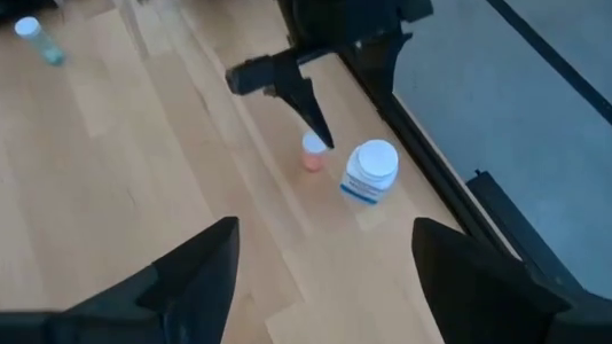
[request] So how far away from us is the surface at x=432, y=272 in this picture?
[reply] 0.093 m.
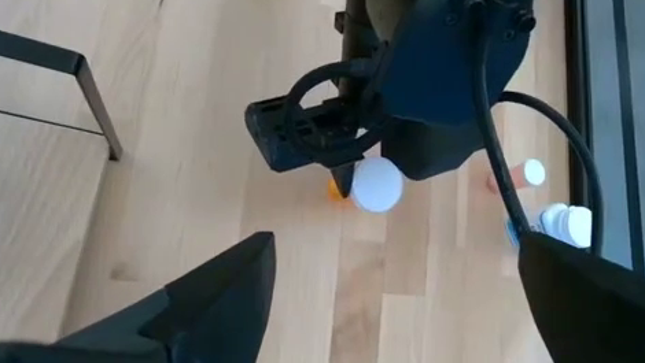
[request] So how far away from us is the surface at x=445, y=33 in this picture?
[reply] 0.178 m.
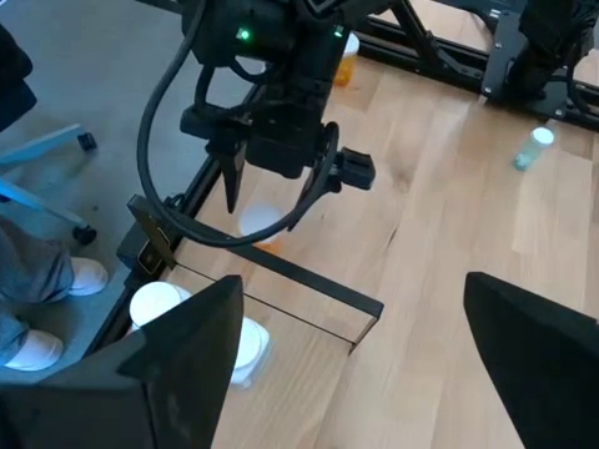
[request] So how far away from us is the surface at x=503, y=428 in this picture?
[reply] 0.402 m.
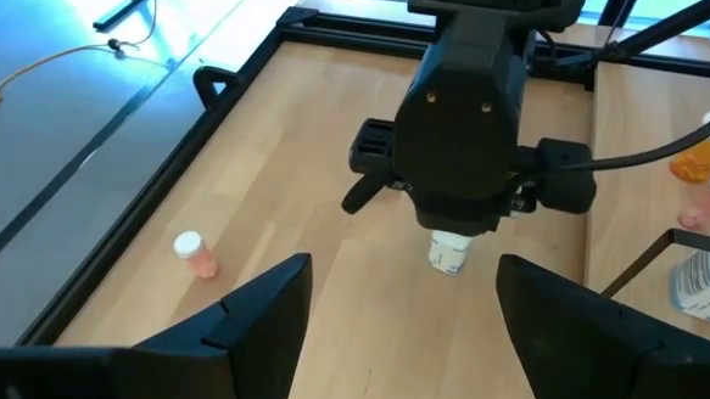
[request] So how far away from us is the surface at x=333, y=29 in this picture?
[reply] 0.723 m.
